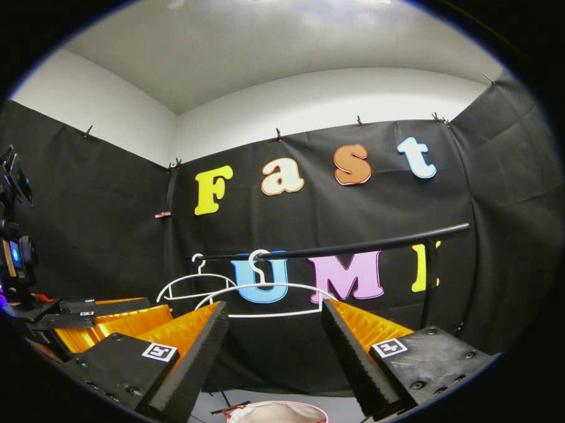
Measured in 3D, the distance from the rail located at column 344, row 249 to the spot at pixel column 222, row 155 is 1.093 meters.
The range from the camera to the rail located at column 344, row 249 is 0.295 meters.
Between the spot at pixel column 272, row 118 and the spot at pixel column 250, row 229, the object deeper in the scene is the spot at pixel column 272, row 118.
From where the picture was taken, the spot at pixel column 356, row 320 is about 0.106 meters away.
The photo places the spot at pixel column 248, row 109 at a depth of 1.693 meters.
In the real scene, the spot at pixel column 356, row 320 and the spot at pixel column 212, row 107 are separated by 2.433 meters, point to point.
